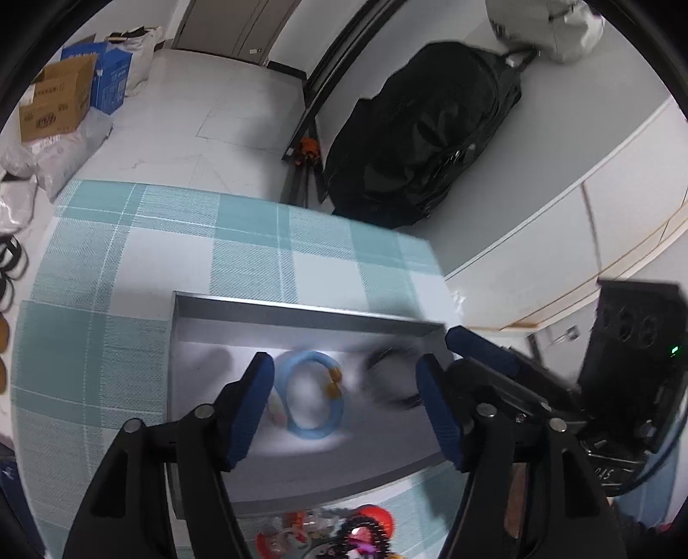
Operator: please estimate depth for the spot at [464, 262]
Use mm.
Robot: 435 mm.
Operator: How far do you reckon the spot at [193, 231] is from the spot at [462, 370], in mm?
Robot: 205 mm.
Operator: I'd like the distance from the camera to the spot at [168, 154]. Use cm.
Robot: 68.5 cm.
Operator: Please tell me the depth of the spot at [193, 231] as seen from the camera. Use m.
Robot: 0.183 m.
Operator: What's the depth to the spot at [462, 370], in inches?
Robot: 4.0 in.
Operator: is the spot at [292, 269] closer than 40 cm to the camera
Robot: Yes.
